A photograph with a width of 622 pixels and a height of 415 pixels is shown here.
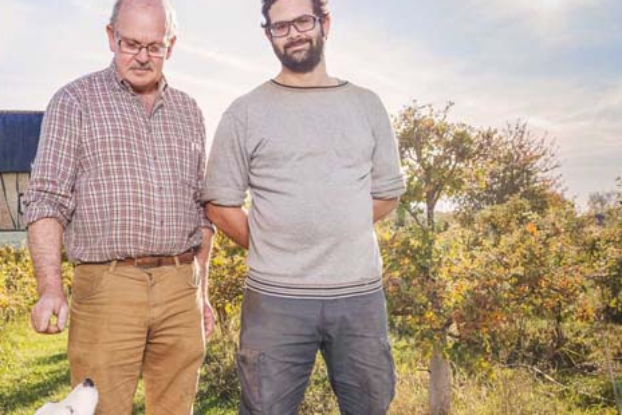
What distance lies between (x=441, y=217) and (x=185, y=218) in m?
3.08

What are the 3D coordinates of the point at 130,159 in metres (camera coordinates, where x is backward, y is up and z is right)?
(-2.64, 0.18, -0.70)

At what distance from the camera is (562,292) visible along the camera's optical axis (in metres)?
5.68

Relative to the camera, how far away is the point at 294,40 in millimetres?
2785

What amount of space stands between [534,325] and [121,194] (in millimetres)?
5733

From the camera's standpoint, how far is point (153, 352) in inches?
107

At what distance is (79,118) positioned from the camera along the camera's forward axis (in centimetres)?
262

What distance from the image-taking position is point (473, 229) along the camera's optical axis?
6083 millimetres

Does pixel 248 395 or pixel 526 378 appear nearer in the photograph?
pixel 248 395

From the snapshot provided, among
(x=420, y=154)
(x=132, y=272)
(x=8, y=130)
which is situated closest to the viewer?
(x=132, y=272)

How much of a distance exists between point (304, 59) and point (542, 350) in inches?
195

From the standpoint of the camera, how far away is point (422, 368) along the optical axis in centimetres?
503

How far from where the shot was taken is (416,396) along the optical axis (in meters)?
4.89

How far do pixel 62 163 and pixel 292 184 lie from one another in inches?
34.5

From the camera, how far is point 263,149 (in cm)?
272

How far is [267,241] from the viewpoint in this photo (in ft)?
8.94

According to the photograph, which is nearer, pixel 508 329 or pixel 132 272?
pixel 132 272

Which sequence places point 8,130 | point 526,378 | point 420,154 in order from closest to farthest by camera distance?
point 526,378 < point 420,154 < point 8,130

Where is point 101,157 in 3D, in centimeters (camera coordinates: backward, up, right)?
(-261, 19, -80)

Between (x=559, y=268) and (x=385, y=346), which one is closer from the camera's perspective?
(x=385, y=346)

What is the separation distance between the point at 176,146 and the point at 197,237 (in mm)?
384

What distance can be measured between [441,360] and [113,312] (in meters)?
2.75

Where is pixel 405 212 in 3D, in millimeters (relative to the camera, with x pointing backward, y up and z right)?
(-5379, -39, 759)
